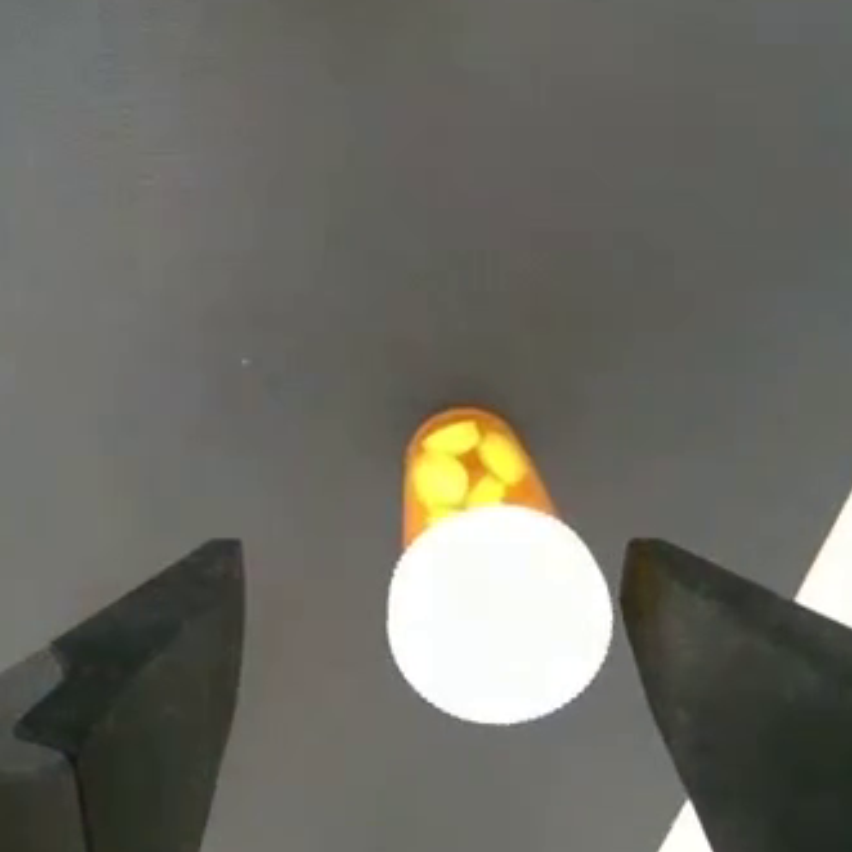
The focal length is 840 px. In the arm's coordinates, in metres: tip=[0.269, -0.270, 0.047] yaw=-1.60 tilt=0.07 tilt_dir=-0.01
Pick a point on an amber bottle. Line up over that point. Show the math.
Amber bottle: pixel (487, 580)
Spot straight below the gripper: (428, 577)
Gap right in the picture ~ 0.006 m
Gap up in the picture ~ 0.007 m
Picture right, in the arm's axes = (cos(yaw), sin(yaw)) = (cos(-1.60), sin(-1.60)) = (-0.029, -1.000)
Picture up, in the arm's axes = (-sin(yaw), cos(yaw)) = (1.000, -0.029)
Move = gap right * picture right + gap up * picture up = 0.006 * (-0.029, -1.000) + 0.007 * (1.000, -0.029) = (0.007, -0.006) m
Target = tip + move = (0.269, -0.270) + (0.007, -0.006) = (0.276, -0.276) m
Length of the move = sqrt(0.007**2 + (-0.006)**2) = 0.009 m
Already lined up (within 0.02 m)? 0.009 < 0.02, so yes
